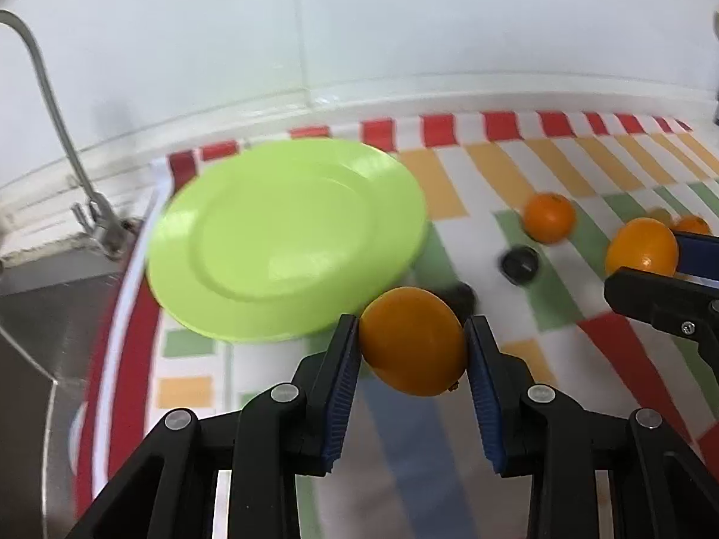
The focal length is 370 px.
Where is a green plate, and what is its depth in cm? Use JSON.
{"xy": [289, 234], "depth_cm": 26.6}
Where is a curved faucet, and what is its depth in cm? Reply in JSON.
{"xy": [100, 221], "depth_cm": 24.7}
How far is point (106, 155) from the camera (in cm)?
29.5
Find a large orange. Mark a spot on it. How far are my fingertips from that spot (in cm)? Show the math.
Where the fingertips would meet: pixel (411, 328), depth: about 13.1 cm
Large orange: pixel (550, 213), depth: about 25.3 cm
Ahead = object depth - fingertip depth = 25.3 - 13.1 = 12.2 cm
Right of the fingertips: about 10.1 cm
Down from the fingertips: about -4.9 cm
Straight-line distance = sqrt(ahead^2 + right^2 + down^2) = sqrt(12.2^2 + 10.1^2 + (-4.9)^2) = 16.6 cm
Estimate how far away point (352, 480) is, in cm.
14.7
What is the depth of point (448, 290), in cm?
20.8
